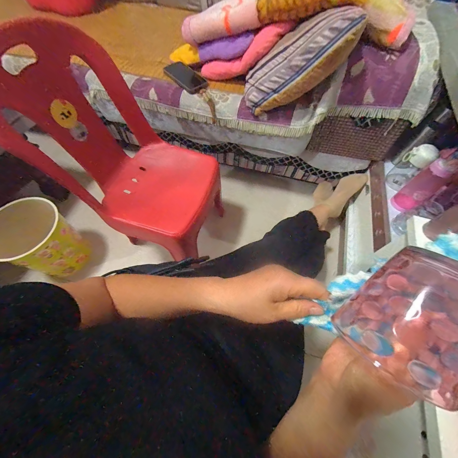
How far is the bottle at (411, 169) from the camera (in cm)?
71.2
